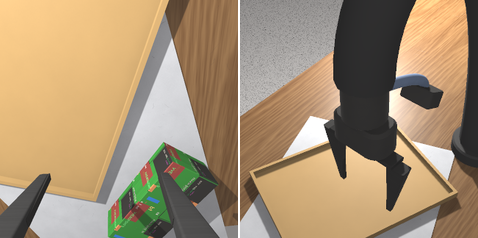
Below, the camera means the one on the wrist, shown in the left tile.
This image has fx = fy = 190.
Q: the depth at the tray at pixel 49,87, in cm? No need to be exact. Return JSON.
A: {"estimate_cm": 19}
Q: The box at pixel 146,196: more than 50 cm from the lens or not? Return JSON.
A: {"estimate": false}
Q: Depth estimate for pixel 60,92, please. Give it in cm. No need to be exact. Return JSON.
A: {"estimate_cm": 19}
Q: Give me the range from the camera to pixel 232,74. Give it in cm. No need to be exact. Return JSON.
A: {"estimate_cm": 20}
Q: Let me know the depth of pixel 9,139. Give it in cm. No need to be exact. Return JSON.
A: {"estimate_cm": 21}
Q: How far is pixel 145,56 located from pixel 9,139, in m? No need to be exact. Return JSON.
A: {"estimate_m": 0.17}
